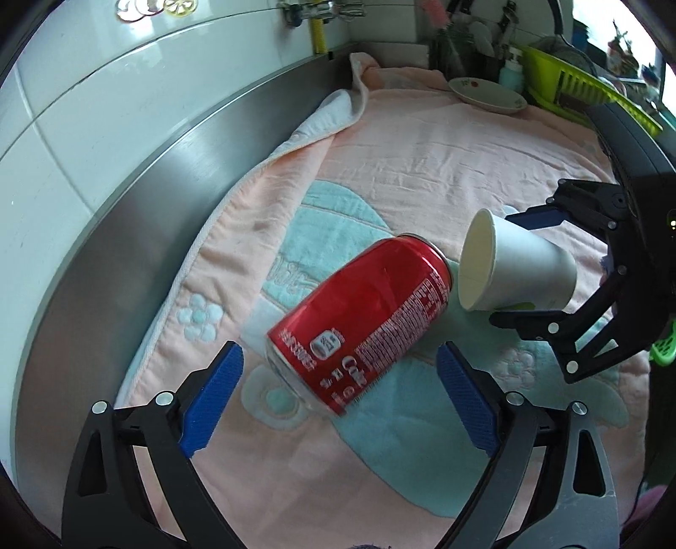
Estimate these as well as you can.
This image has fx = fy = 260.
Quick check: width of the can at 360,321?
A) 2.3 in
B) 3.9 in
A
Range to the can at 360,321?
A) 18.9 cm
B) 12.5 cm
B
